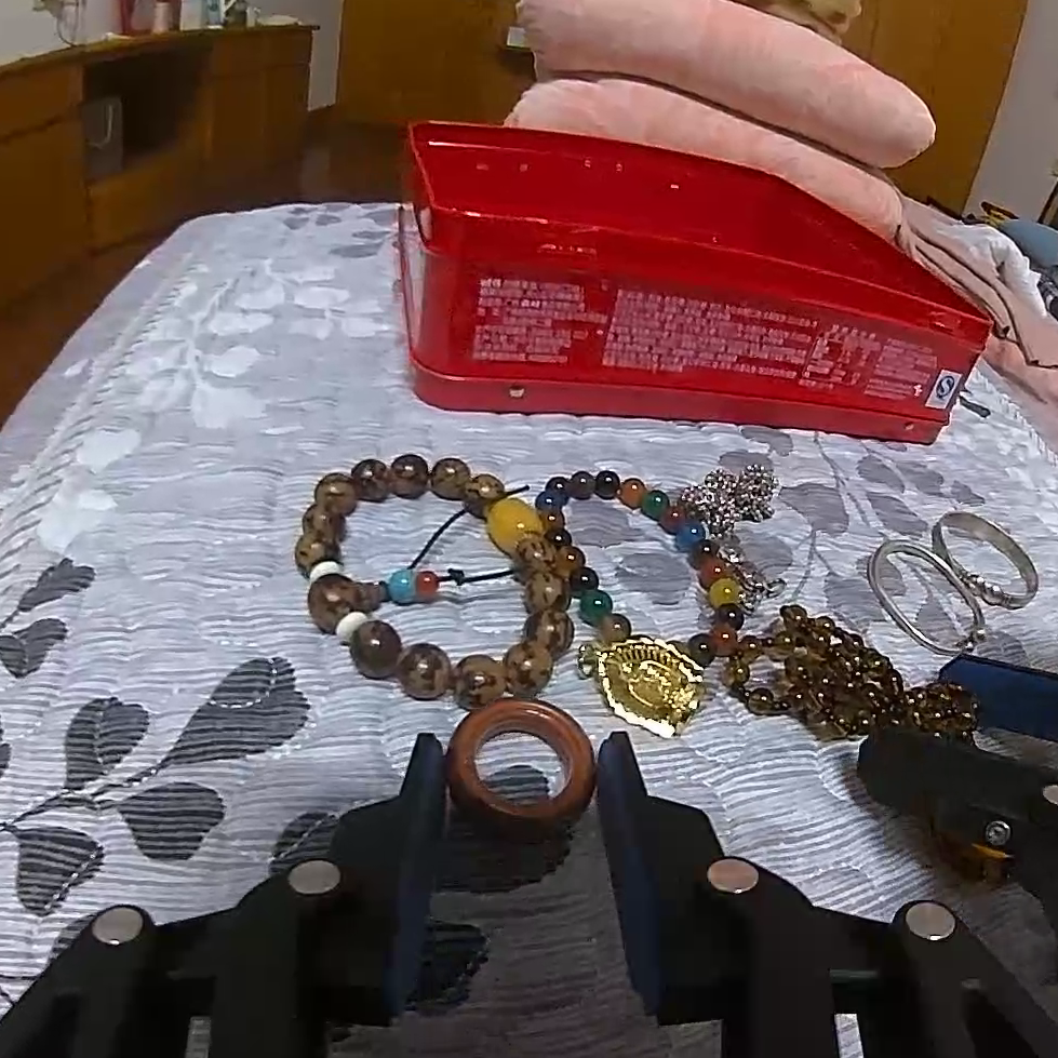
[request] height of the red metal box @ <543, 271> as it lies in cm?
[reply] About 6.6 centimeters
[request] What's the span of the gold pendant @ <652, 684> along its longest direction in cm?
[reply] About 3.0 centimeters
